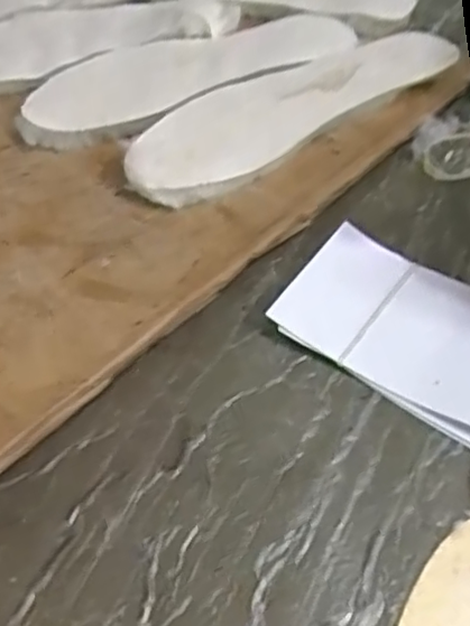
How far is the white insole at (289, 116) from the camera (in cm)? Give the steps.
Edges: (132, 188), (439, 36)
Actual span ≈ 26.0 cm
Apparent span = √((439 - 132)² + (188 - 36)²) = 343 px
Focal length ≈ 710 px
Distance from the camera = focal length · actual span / apparent span = 710 · 26.0 / 343 = 53.8 cm
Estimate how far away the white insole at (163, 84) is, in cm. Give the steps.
Edges: (18, 129), (342, 22)
Actual span ≈ 27.4 cm
Apparent span = √((342 - 18)² + (129 - 22)²) = 341 px
Distance from the camera = focal length · actual span / apparent span = 710 · 27.4 / 341 = 57.0 cm
